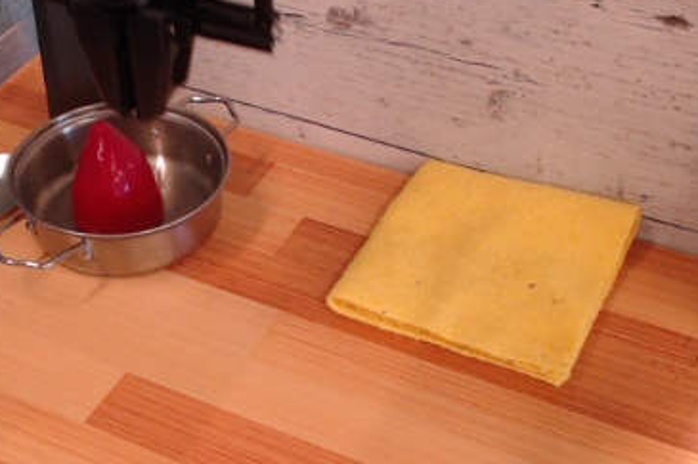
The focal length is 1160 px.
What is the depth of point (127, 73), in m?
0.426
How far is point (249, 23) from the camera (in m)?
0.385
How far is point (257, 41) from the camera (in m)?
0.390
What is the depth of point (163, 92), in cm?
41.1
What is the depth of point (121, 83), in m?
0.423
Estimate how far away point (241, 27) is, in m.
0.387
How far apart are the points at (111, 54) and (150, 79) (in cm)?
1.6
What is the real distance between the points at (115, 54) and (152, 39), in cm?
2.5
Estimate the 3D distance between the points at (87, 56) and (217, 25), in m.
0.051
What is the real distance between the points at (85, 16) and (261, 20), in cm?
6.1
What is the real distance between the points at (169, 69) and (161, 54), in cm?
0.7
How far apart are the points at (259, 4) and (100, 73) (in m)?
0.068
